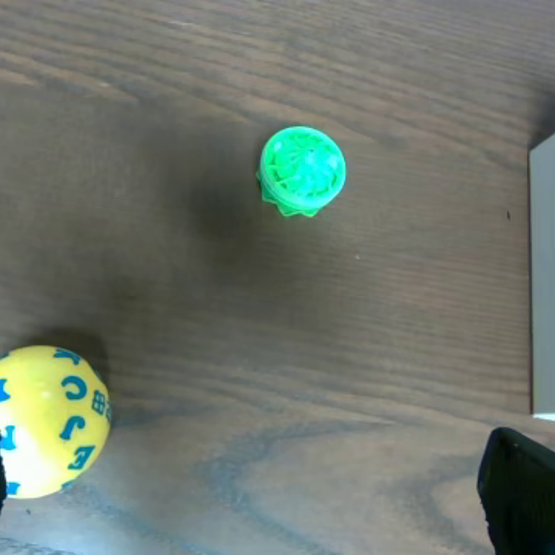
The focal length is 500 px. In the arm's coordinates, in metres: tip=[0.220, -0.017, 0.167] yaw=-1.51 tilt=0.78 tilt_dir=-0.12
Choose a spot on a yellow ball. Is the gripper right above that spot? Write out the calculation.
Yellow ball: at (34, 395)
Spot straight below the gripper: (173, 443)
Error right in the picture ≈ -0.061 m
Error up in the picture ≈ 0.019 m
Picture right, in the arm's axes = (cos(yaw), sin(yaw)) = (cos(-1.51), sin(-1.51)) = (0.061, -0.998)
Picture up, in the arm's axes = (-sin(yaw), cos(yaw)) = (0.998, 0.061)
Move = error right × picture right + error up × picture up = -0.061 × (0.061, -0.998) + 0.019 × (0.998, 0.061) = (0.015, 0.062) m
Goal = tip + move = (0.220, -0.017) + (0.015, 0.062) = (0.235, 0.045) m
Distance to move = √(0.015² + 0.062²) = 0.064 m
Lined up (within 0.02 m)? 0.064 ≥ 0.02, so no
